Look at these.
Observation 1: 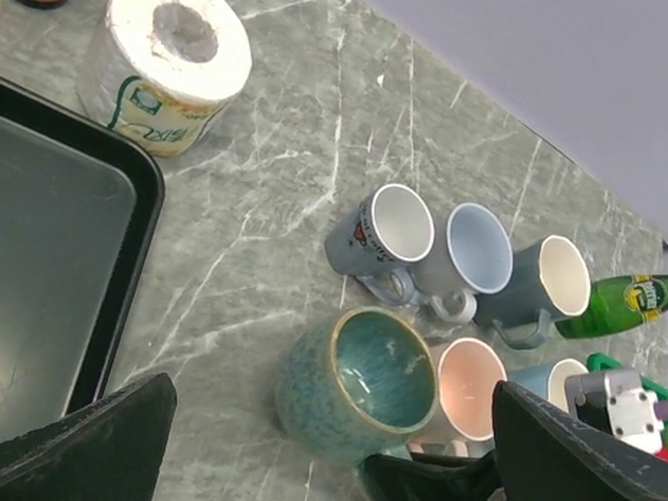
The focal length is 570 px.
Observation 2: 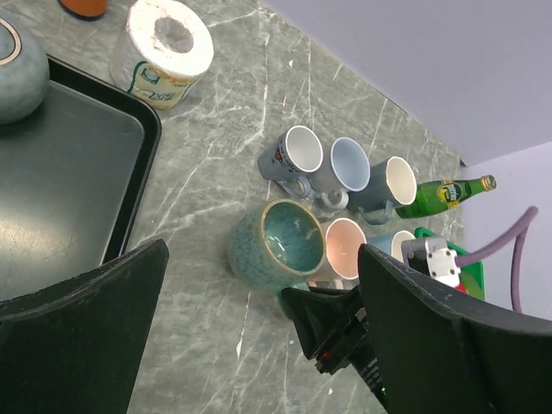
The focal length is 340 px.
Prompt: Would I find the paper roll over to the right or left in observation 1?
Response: left

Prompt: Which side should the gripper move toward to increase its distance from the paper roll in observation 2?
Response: right

